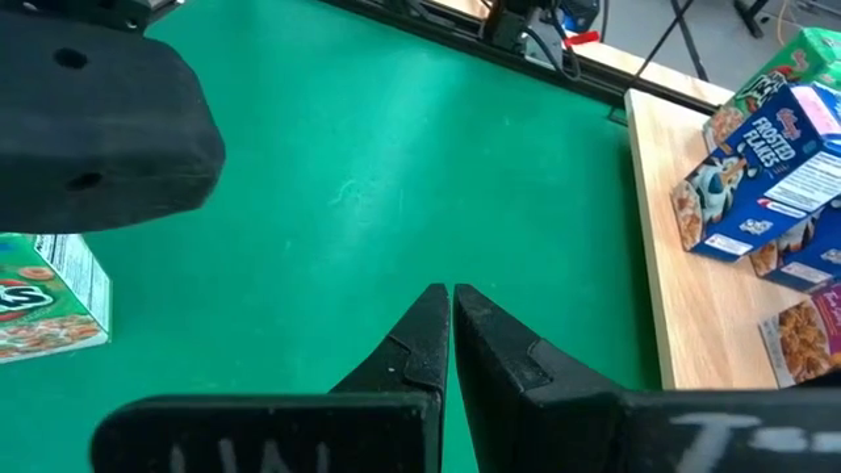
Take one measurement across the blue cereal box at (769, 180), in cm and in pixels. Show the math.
True size ≈ 8.0 cm
Opposite edges: (729, 136), (805, 218)
Size in the image = √((805 - 729)² + (218 - 136)²) = 112 px
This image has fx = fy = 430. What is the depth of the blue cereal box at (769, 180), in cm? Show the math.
Depth = focal length × true size / size in the image = 430 × 8.0 / 112 = 30.7 cm
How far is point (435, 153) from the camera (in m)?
0.419
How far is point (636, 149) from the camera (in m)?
0.429
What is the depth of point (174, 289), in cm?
27.7
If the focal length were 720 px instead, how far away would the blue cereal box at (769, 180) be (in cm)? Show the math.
Depth = focal length × true size / size in the image = 720 × 8.0 / 112 = 51.4 cm
